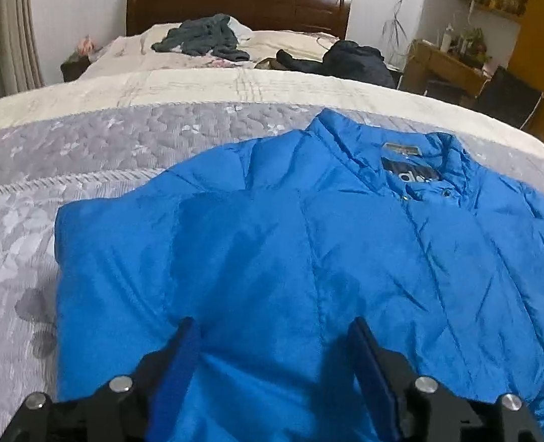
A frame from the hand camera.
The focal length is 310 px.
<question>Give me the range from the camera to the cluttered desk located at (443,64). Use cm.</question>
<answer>About 198.0 cm from the camera.</answer>
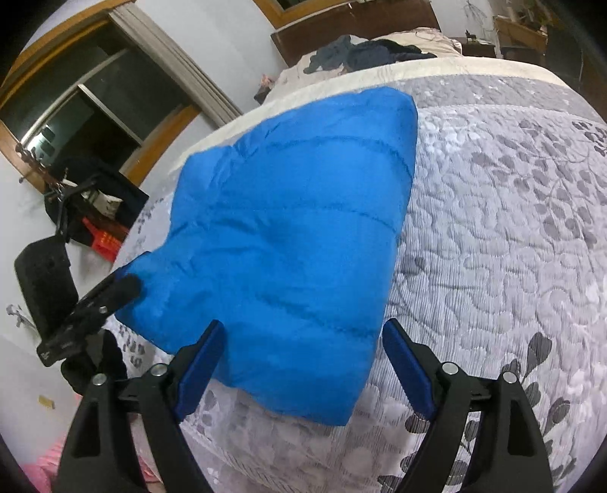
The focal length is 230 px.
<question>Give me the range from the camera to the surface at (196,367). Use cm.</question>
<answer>About 7.8 cm from the camera.</answer>
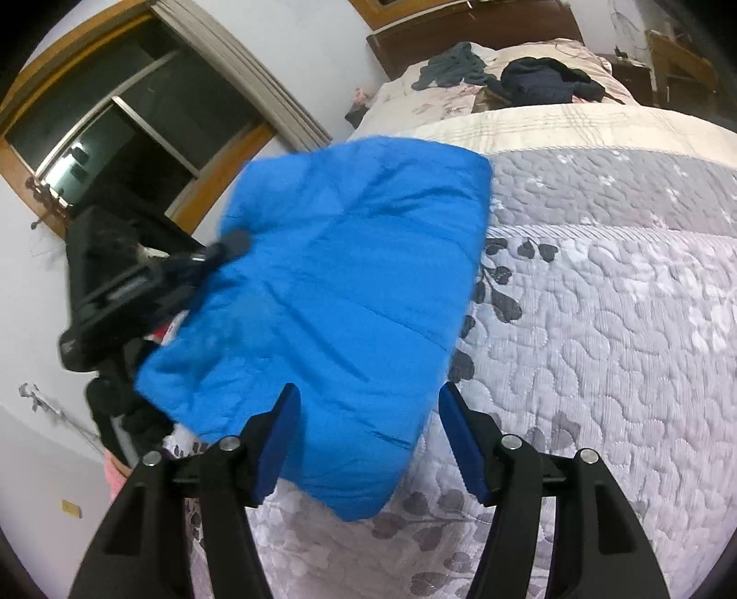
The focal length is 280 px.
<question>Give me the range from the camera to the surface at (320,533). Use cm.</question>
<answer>About 19.3 cm from the camera.</answer>
